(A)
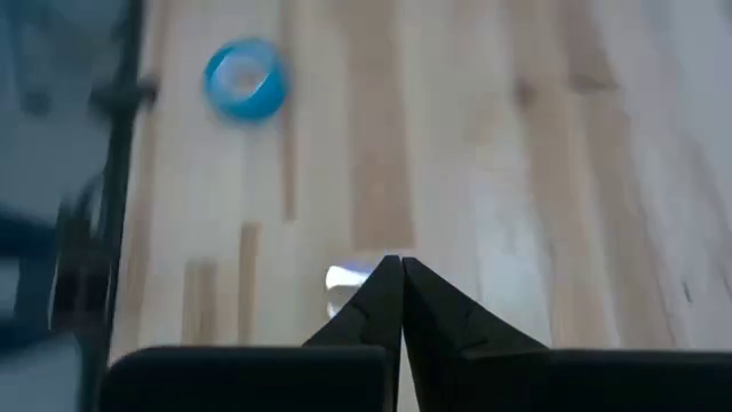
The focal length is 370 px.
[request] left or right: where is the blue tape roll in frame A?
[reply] left
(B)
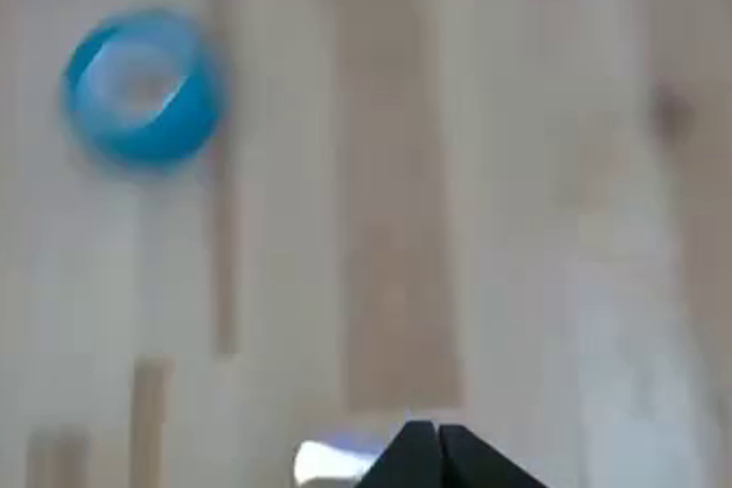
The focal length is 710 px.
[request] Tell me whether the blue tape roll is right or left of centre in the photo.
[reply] left
